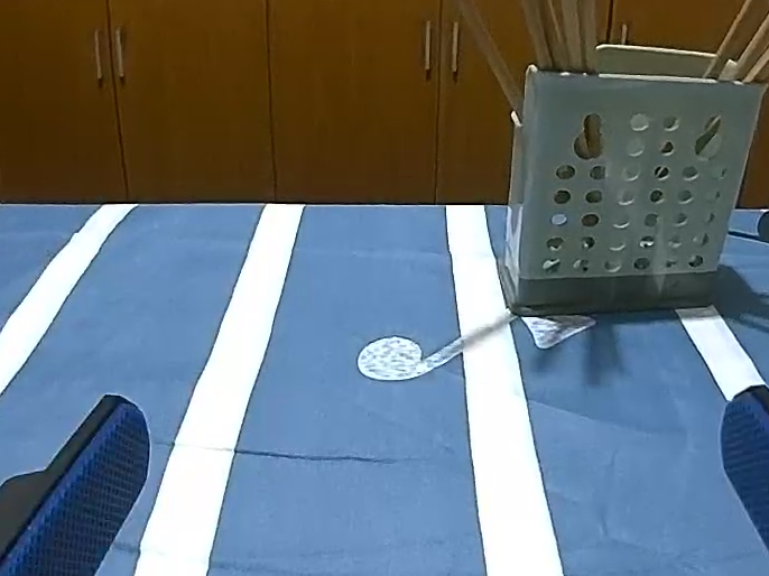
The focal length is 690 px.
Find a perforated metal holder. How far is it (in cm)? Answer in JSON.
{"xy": [628, 156], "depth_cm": 35.1}
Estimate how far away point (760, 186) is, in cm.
166.9
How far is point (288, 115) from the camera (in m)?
1.528
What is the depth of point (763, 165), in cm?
164.3
